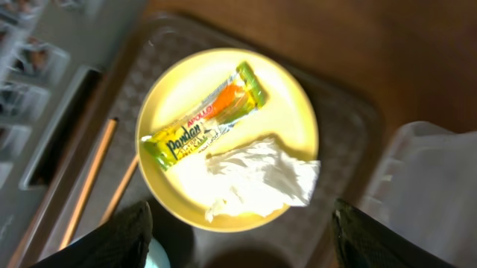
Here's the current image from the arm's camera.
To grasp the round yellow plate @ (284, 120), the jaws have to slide right.
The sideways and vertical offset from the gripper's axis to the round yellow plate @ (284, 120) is 0.05 m to the right and 0.02 m down.
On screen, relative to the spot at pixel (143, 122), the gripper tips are lower.
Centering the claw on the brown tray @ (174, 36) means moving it 0.07 m to the left and 0.06 m up.
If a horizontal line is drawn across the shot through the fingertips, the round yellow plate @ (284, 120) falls above it.
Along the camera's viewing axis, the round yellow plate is 0.25 m out.
